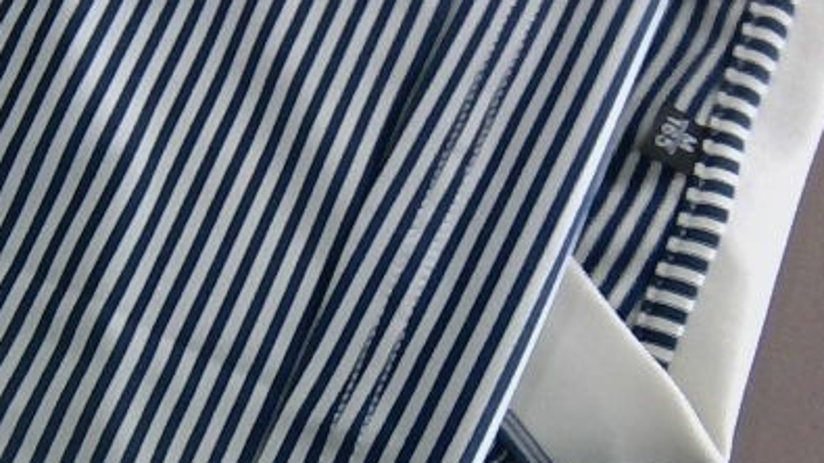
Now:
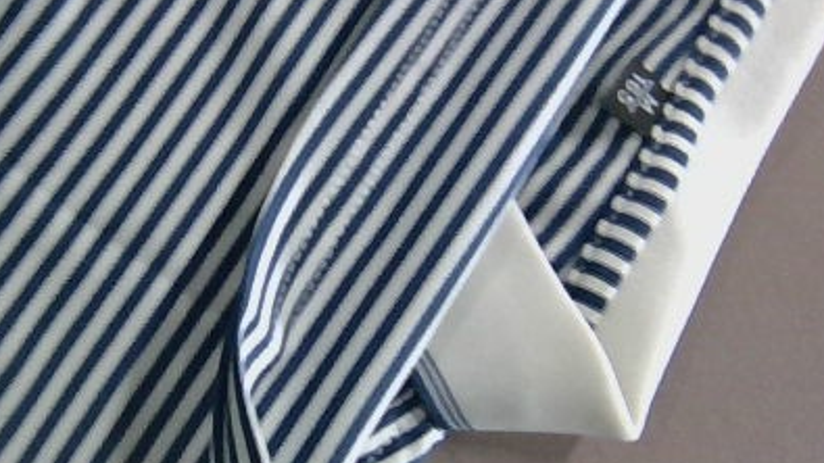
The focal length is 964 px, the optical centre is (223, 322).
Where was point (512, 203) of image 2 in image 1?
[567, 265]
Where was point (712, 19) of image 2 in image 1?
[736, 49]
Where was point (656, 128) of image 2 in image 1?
[698, 165]
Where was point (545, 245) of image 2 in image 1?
[609, 293]
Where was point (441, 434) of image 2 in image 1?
out of view
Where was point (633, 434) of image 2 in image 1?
[721, 462]
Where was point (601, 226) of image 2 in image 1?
[660, 267]
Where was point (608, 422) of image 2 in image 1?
[694, 456]
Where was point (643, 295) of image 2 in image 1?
[711, 326]
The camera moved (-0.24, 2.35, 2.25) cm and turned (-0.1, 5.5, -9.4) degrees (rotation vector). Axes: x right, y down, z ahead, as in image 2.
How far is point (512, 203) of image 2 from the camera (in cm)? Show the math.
In image 1: (567, 265)
Lens distortion: small
With the camera's turn undone = (567, 265) rotated by (0.1, -5.5, 9.4) degrees = (471, 313)
Shift in y = 313 - 203 = 110 px
Pixels from centre = 313 - 322 = -9 px
Depth = (focal length × move down - pixels from centre × move ahead) / shift = (964 × 2.35 - (-9) × 2.25) / 110 = (2265.4 - (-20.25)) / 110 = 2285.65 / 110 = 20.8 cm
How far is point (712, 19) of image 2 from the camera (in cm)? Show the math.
In image 1: (736, 49)
Lens distortion: small
With the camera's turn undone = (736, 49) rotated by (0.1, -5.5, 9.4) degrees = (659, 136)
Shift in y = 136 - 19 = 117 px
Pixels from centre = 136 - 322 = -186 px
Depth = (focal length × move down - pixels from centre × move ahead) / shift = (964 × 2.35 - (-186) × 2.25) / 117 = (2265.4 - (-418.5)) / 117 = 2683.9 / 117 = 22.9 cm
